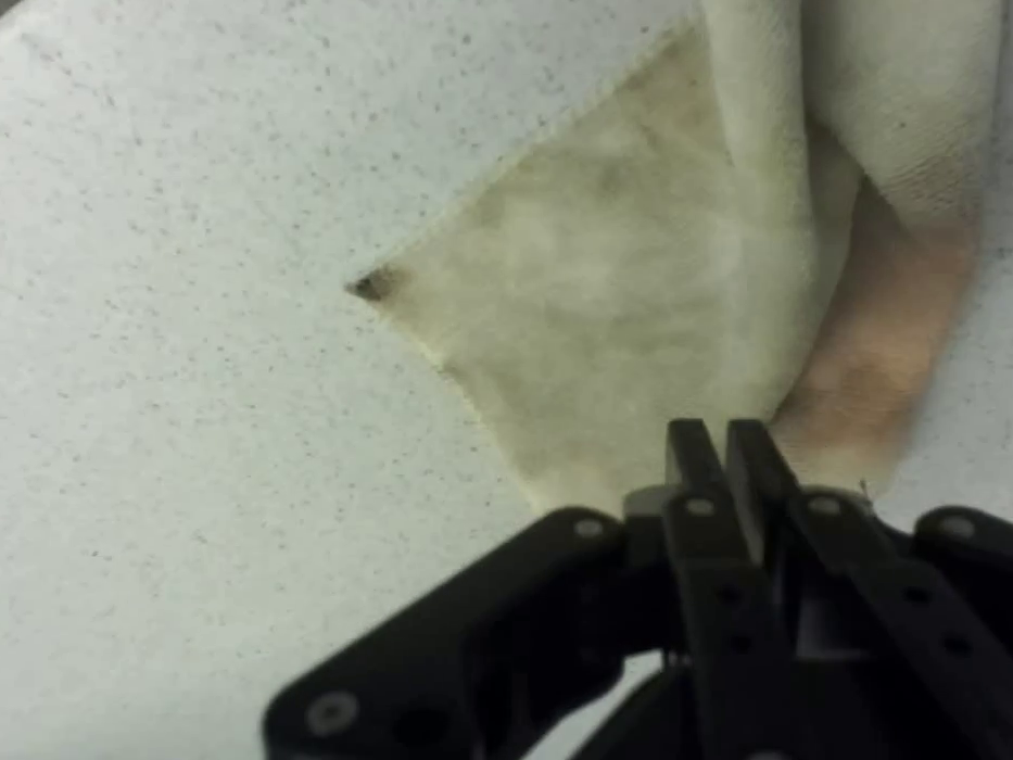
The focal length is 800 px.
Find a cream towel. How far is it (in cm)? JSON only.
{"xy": [575, 294], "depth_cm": 25.9}
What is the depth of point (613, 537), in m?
0.119
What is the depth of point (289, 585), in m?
0.347
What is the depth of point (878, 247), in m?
0.242
